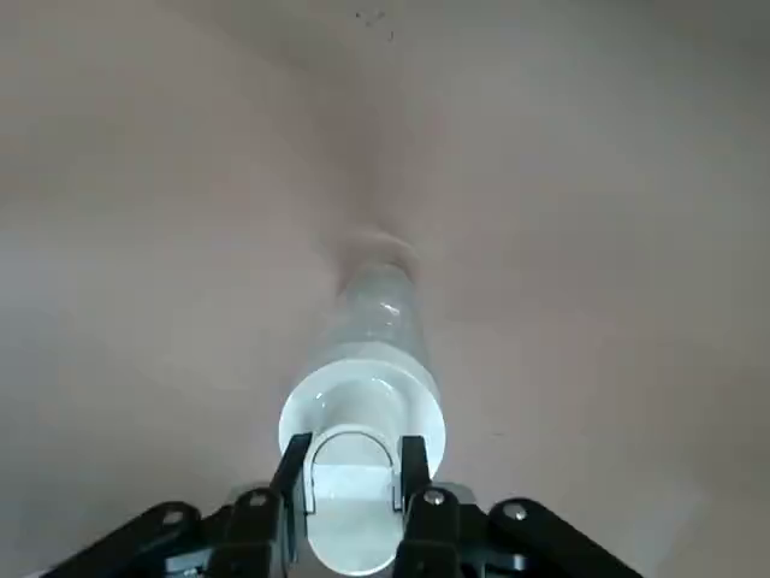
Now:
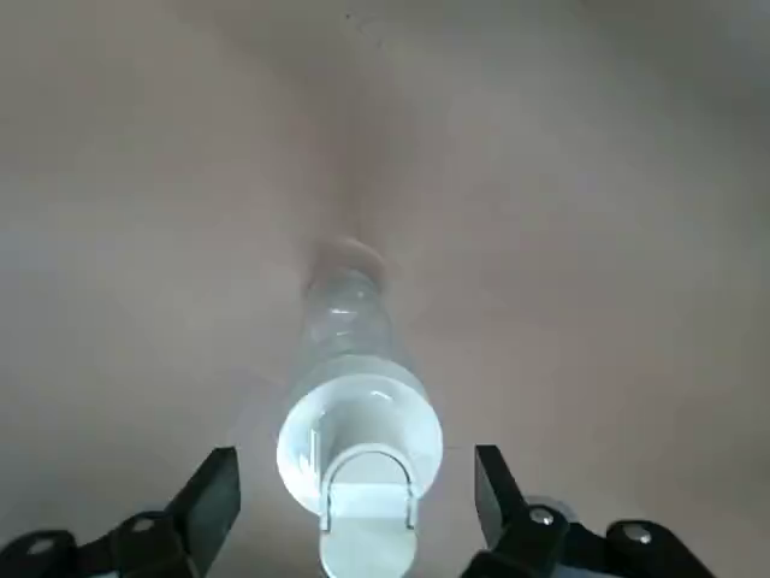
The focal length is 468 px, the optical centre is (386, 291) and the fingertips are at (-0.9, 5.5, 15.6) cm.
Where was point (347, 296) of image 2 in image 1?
[370, 289]
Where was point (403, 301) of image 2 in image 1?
[436, 292]
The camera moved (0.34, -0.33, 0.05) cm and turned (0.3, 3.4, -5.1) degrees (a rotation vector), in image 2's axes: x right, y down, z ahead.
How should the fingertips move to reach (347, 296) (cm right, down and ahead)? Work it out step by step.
Same point in image 1: (370, 289)
Lens distortion: small
Corrected for the turn = (370, 289) rotated by (-0.3, -3.4, 5.1) degrees = (342, 289)
Parallax in y = 289 - 296 = -7 px, too small to triangulate
Estimated depth: about 31.2 cm
Right of the camera = (x - centre x) * depth / focal length = (347 - 386) * 31.2 / 468 = -2.6 cm
Down from the camera = (y - centre y) * depth / focal length = (296 - 291) * 31.2 / 468 = 0.3 cm
Offset = (right, down, depth) - fingertips = (-2.6, 0.3, 31.2) - (-0.9, 5.5, 15.6) = (-1.7, -5.2, 15.6) cm
Between the fingers? no
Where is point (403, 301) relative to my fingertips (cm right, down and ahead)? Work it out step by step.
Same point in image 1: (436, 292)
Lens distortion: small
Corrected for the turn = (436, 292) rotated by (-0.3, -3.4, 5.1) degrees = (408, 298)
Parallax in x = 408 - 403 = 5 px, too small to triangulate
Estimated depth: about 38.9 cm
Right of the camera = (x - centre x) * depth / focal length = (403 - 386) * 38.9 / 468 = 1.4 cm
Down from the camera = (y - centre y) * depth / focal length = (301 - 291) * 38.9 / 468 = 0.8 cm
Offset = (right, down, depth) - fingertips = (1.4, 0.8, 38.9) - (-0.9, 5.5, 15.6) = (2.3, -4.7, 23.3) cm
Between the fingers? no
